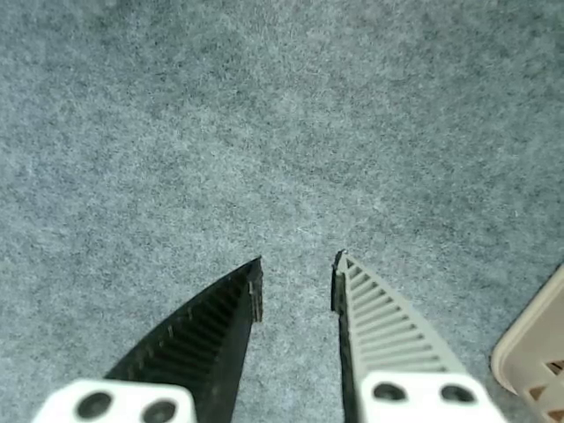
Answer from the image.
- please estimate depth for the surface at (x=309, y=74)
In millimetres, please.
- around 181 millimetres
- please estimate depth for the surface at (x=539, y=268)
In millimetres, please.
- around 195 millimetres
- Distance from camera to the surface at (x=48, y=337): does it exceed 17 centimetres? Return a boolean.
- true
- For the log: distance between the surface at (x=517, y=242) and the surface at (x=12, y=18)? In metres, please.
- around 0.259 metres
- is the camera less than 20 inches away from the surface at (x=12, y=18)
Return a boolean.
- true
